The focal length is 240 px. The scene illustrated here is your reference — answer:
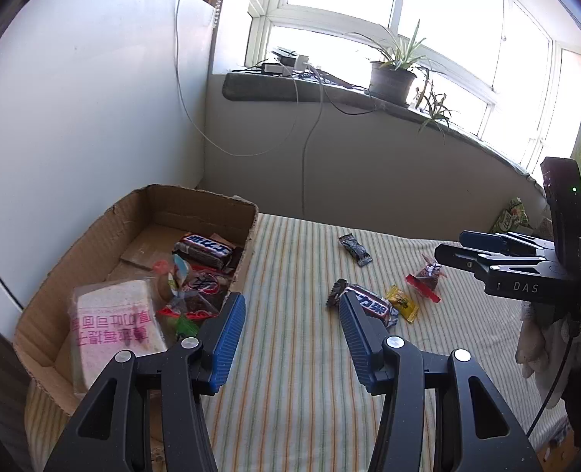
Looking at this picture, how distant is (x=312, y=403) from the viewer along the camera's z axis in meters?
0.160

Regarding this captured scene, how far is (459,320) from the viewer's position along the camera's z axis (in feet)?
0.810

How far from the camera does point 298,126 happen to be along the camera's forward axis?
584 mm

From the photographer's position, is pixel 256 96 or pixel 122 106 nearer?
pixel 122 106

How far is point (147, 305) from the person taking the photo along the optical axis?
16.9 centimetres

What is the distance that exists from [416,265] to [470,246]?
0.383 ft

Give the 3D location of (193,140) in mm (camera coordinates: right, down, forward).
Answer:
(-253, -249, 543)

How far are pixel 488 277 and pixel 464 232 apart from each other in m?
0.119

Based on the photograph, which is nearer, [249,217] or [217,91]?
[249,217]

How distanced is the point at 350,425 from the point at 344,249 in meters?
0.227

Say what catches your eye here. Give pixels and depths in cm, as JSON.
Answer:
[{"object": "bread bag", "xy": [113, 327], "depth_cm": 13.6}, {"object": "cardboard box", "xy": [105, 250], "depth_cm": 21.0}]

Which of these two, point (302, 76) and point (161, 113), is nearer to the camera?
point (161, 113)

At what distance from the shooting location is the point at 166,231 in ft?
0.934

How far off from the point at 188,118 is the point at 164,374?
540 millimetres

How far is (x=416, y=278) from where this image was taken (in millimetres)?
265

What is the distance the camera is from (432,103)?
1.397 ft

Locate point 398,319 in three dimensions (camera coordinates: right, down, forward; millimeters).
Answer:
(125, 97, 243)

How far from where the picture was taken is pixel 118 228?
231mm
